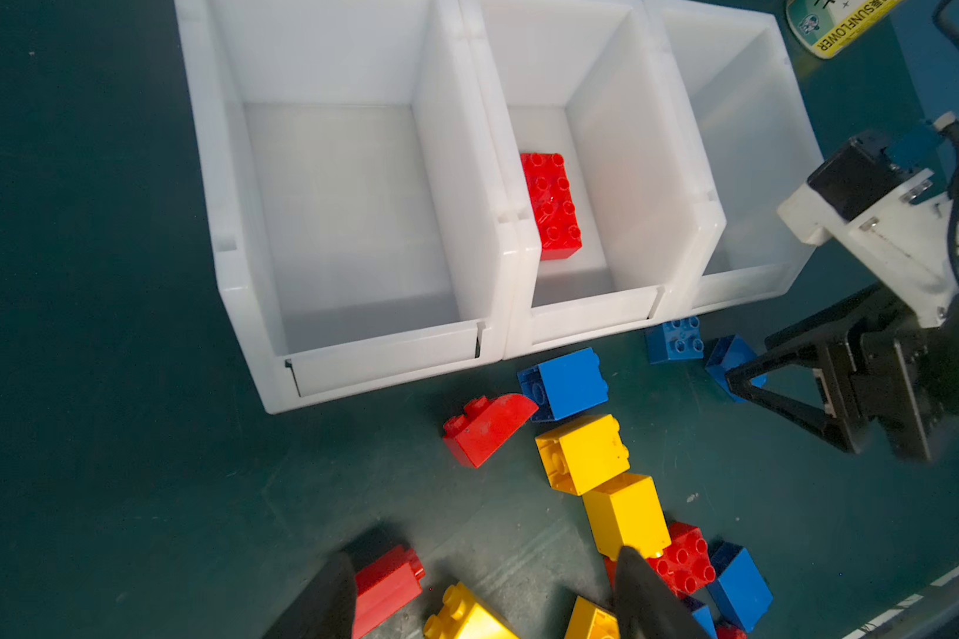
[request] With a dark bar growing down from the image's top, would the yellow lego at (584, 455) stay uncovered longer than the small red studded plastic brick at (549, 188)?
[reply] yes
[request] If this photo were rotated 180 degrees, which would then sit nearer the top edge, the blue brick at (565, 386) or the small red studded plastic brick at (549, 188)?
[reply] the blue brick
